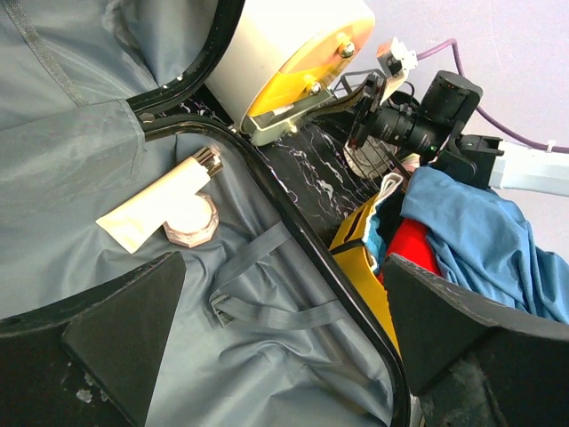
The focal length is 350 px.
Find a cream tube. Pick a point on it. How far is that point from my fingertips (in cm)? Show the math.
Where the fingertips would meet: at (281, 261), depth ≈ 14.9 cm
Cream tube: at (143, 213), depth ≈ 38.0 cm
Ahead = object depth - fingertip depth = 38.0 - 14.9 = 23.1 cm
Right of the fingertips ≈ -15.4 cm
Down from the fingertips ≈ -2.2 cm
Straight-line distance = √(ahead² + right² + down²) = √(23.1² + (-15.4)² + (-2.2)²) = 27.8 cm
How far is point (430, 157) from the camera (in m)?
0.51
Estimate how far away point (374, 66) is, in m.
0.82
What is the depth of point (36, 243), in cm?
31.6
